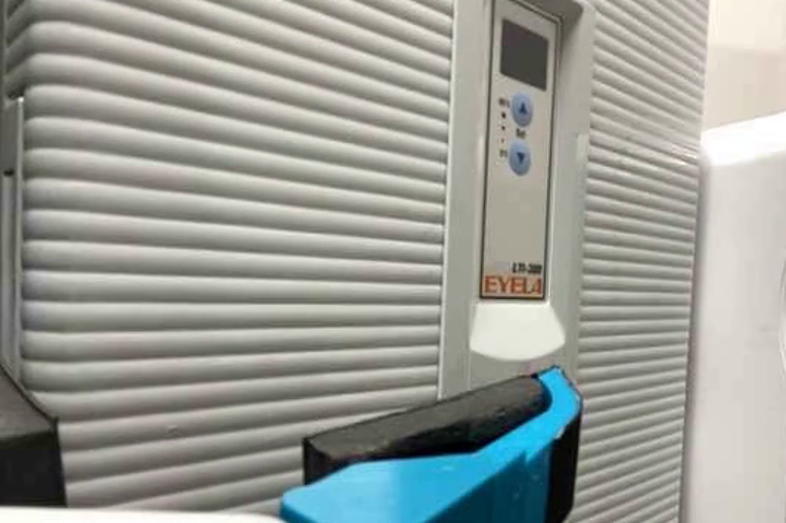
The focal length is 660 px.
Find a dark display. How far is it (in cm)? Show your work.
Position in the image: (522, 46)
Edges: (523, 82), (525, 29)
Size in pixels = sqrt((525 - 523)^2 + (82 - 29)^2) = 53 px
Physical size ≈ 1.9 cm
Distance = focal length * physical size / size in pixels = 660 * 1.9 / 53 = 23.7 cm
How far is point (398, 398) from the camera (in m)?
0.216
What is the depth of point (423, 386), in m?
0.223
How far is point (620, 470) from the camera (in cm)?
30.4
